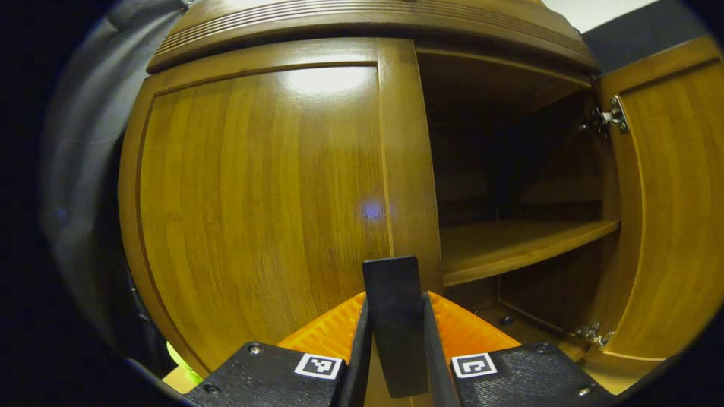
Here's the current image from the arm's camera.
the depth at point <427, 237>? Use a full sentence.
Measured from the camera, point <427, 237> is 0.139 m away.
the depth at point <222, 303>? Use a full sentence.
Measured from the camera, point <222, 303> is 0.137 m away.
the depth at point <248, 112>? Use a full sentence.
Measured from the camera, point <248, 112> is 0.138 m away.
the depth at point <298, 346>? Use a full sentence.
Measured from the camera, point <298, 346> is 0.082 m away.
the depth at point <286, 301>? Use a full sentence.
Measured from the camera, point <286, 301> is 0.139 m away.
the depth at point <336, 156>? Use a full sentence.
Measured from the camera, point <336, 156> is 0.141 m away.
